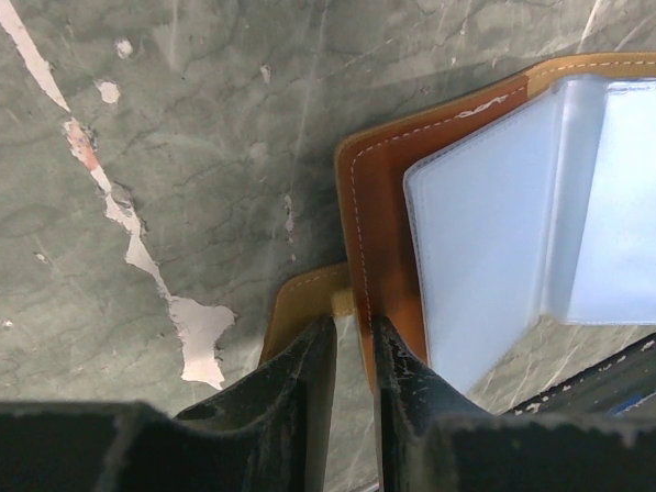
How far forward must the end effector still travel before its fingertips come level with the card holder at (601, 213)?
Answer:
The card holder: 27 mm.
gripper to the card holder: go left or go right?
Answer:
I'm going with right.
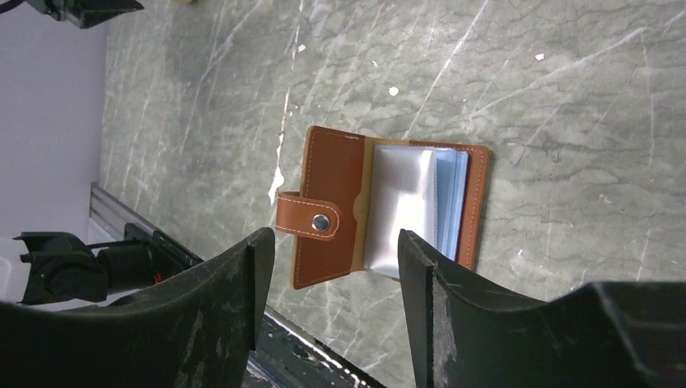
How far forward must the end effector still travel before its fingertips come level with the wallet at (384, 185)?
Answer:
The wallet at (384, 185): 82 mm.
gripper to the wallet at (384, 185): go left or go right?
Answer:
I'm going with right.
